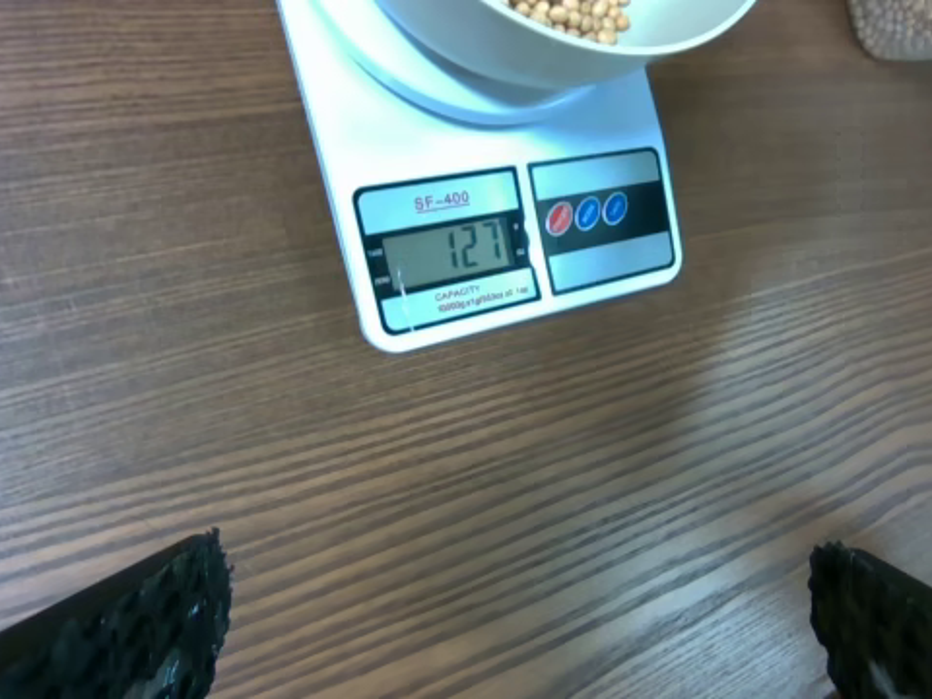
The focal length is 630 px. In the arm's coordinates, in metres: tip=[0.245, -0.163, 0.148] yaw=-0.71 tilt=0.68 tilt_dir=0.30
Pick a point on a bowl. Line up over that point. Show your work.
Bowl: pixel (470, 30)
Going straight down, the gripper lands at: (366, 479)
Offset right in the image ≈ 0.012 m
Offset up in the image ≈ 0.137 m
Image right, in the arm's axes = (cos(yaw), sin(yaw)) = (cos(-0.71), sin(-0.71)) = (0.758, -0.652)
Image up, in the arm's axes = (-sin(yaw), cos(yaw)) = (0.652, 0.758)
Move = offset right × image right + offset up × image up = 0.012 × (0.758, -0.652) + 0.137 × (0.652, 0.758) = (0.098, 0.096) m
Goal = tip + move = (0.245, -0.163) + (0.098, 0.096) = (0.343, -0.067) m
Length of the move = √(0.098² + 0.096²) = 0.137 m
Lined up before the move (within 0.02 m)? 0.137 ≥ 0.02, so no
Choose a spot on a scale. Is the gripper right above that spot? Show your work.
Scale: pixel (501, 185)
Going straight down, the gripper lands at: (366, 479)
Offset right in the image ≈ 0.045 m
Offset up in the image ≈ 0.116 m
Image right, in the arm's axes = (cos(yaw), sin(yaw)) = (cos(-0.71), sin(-0.71)) = (0.758, -0.652)
Image up, in the arm's axes = (-sin(yaw), cos(yaw)) = (0.652, 0.758)
Move = offset right × image right + offset up × image up = 0.045 × (0.758, -0.652) + 0.116 × (0.652, 0.758) = (0.110, 0.059) m
Goal = tip + move = (0.245, -0.163) + (0.110, 0.059) = (0.355, -0.104) m
Length of the move = √(0.110² + 0.059²) = 0.125 m
Lined up (within 0.02 m)? 0.125 ≥ 0.02, so no
